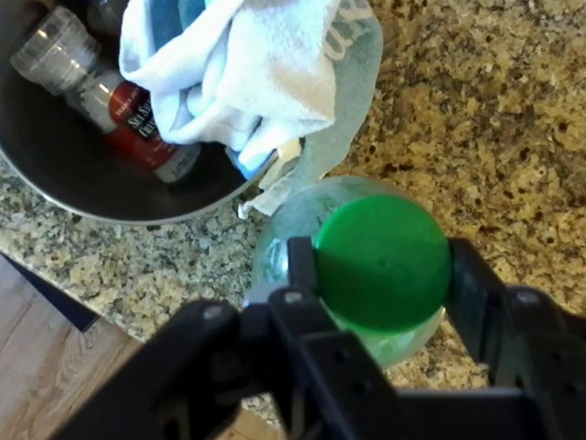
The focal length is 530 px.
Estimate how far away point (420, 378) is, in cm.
42.5
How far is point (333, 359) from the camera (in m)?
0.095
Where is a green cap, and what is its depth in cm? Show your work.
Pixel: (383, 266)
Opposite edges: (377, 195), (389, 333)
Apparent size = √((389 - 377)² + (333 - 195)²) = 139 px
True size ≈ 4.0 cm
Depth = focal length · true size / apparent size = 530 · 4.0 / 139 = 15.3 cm
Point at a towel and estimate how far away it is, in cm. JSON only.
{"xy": [251, 33], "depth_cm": 26.3}
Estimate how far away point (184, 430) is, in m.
0.099
